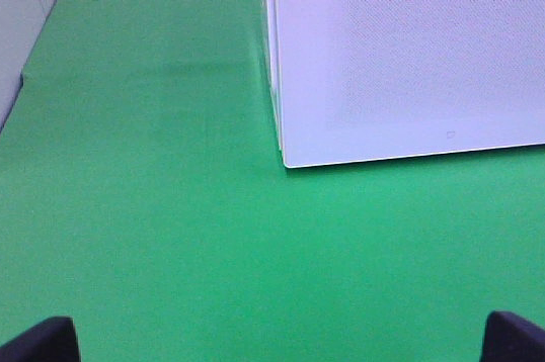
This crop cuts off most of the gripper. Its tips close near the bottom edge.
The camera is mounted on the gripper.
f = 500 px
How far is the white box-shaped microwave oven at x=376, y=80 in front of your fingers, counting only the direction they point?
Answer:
15.2 in.
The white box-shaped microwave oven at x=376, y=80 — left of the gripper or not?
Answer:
no
